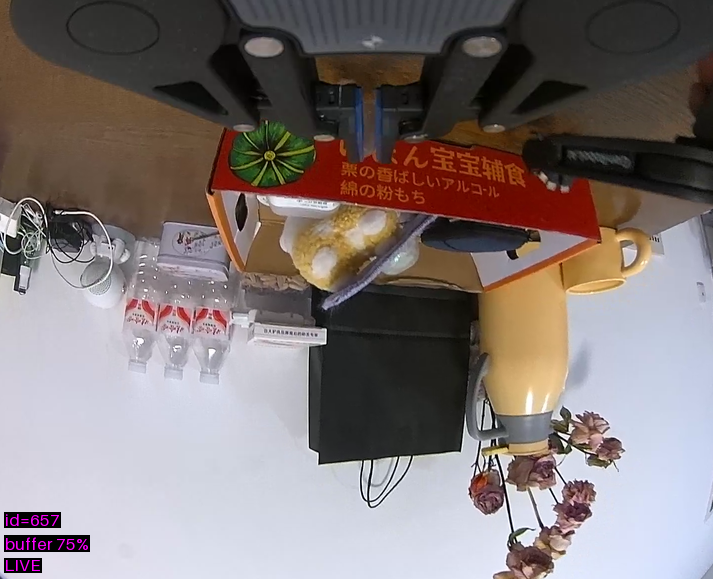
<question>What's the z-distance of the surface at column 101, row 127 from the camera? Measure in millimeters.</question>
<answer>246</answer>
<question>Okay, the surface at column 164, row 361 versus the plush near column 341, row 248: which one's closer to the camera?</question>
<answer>plush near column 341, row 248</answer>
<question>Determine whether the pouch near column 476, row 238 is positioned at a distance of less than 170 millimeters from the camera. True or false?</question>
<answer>false</answer>
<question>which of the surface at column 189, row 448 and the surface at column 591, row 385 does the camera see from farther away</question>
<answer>surface at column 591, row 385</answer>
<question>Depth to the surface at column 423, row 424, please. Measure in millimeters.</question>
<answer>559</answer>
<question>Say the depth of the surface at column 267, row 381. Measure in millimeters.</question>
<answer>604</answer>
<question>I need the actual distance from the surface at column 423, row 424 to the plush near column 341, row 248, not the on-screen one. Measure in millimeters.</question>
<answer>376</answer>
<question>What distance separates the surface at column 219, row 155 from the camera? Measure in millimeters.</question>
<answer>223</answer>
